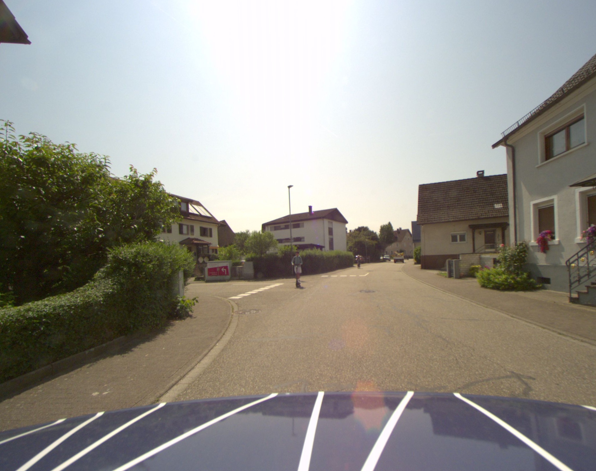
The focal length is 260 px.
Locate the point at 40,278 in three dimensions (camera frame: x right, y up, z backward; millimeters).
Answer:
(-7060, -1237, -7911)

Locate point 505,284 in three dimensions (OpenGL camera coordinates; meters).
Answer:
(7.70, -1.82, -8.97)

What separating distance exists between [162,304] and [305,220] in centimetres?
4756

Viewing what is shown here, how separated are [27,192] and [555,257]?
15185 mm

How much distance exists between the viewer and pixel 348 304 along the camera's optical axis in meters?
8.90

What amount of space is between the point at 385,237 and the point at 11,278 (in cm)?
6208

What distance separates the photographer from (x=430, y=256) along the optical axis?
24.6 metres

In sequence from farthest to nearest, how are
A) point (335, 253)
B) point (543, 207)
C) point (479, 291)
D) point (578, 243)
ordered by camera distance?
point (335, 253) → point (479, 291) → point (543, 207) → point (578, 243)

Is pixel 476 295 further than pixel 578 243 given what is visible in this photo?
Yes

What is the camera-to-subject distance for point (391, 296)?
10.2m

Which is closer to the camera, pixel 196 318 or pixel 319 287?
pixel 196 318

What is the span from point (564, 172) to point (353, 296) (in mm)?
8000

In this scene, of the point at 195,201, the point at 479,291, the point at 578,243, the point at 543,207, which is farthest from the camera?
the point at 195,201

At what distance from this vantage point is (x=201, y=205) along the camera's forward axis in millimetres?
41048

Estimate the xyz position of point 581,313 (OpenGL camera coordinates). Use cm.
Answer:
(697, -190, -573)

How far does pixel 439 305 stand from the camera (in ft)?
26.1

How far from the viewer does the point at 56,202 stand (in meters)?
6.56

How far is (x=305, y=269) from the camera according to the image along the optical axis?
23118 millimetres

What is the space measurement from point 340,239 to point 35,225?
51777 mm

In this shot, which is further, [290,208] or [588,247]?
[290,208]

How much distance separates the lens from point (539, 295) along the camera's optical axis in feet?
26.2

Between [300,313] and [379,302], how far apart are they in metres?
3.11

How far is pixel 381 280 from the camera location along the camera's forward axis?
53.8 feet
